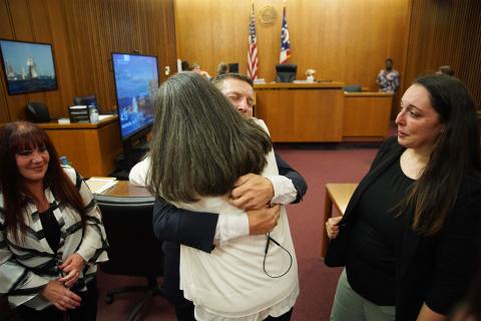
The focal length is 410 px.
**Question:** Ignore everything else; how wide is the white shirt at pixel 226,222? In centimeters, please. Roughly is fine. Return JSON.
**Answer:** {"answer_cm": 54}

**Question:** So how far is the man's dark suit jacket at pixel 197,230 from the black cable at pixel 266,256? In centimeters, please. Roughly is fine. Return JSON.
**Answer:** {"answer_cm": 25}

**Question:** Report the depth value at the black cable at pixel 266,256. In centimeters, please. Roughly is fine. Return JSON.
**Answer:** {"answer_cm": 137}

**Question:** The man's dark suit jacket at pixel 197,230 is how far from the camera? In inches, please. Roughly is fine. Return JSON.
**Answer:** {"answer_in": 51}

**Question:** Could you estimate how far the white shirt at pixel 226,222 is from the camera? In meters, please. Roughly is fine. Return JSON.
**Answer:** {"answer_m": 1.30}

